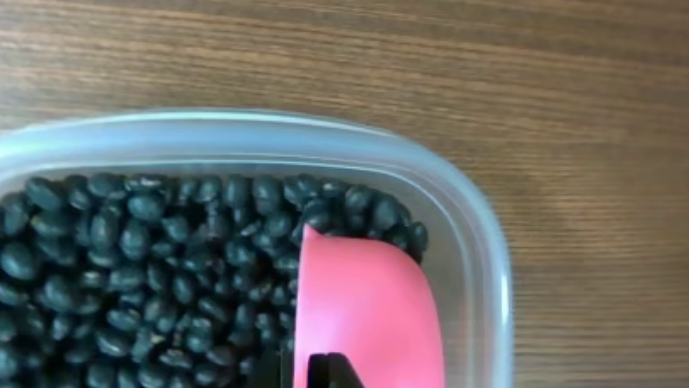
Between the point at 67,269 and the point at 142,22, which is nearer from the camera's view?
the point at 67,269

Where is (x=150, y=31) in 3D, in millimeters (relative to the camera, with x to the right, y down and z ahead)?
(-73, -61, 202)

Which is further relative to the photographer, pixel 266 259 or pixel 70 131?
pixel 266 259

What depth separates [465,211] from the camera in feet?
0.495

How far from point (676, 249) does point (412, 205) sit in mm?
145

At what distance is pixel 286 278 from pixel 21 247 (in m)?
0.076

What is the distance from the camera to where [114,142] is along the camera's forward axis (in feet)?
0.442

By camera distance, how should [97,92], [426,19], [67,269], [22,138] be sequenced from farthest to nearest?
[426,19], [97,92], [67,269], [22,138]

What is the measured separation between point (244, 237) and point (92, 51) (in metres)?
0.096

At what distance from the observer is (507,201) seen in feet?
0.758

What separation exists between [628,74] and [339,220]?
0.496 ft

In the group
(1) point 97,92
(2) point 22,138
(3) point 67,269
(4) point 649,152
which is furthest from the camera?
(4) point 649,152

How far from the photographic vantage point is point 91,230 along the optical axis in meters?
0.149

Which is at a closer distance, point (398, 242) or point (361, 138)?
point (361, 138)

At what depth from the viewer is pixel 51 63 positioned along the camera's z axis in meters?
0.196

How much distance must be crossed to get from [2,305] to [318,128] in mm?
98

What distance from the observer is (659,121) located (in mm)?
243

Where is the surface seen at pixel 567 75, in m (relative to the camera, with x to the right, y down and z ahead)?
(0.092, -0.049, 0.234)

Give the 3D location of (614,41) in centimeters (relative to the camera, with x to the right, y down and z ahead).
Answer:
(11.4, -6.4, 23.8)

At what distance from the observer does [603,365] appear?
241 mm

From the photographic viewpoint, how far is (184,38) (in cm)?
20.4

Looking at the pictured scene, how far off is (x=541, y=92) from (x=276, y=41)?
0.111m

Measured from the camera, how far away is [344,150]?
145 millimetres
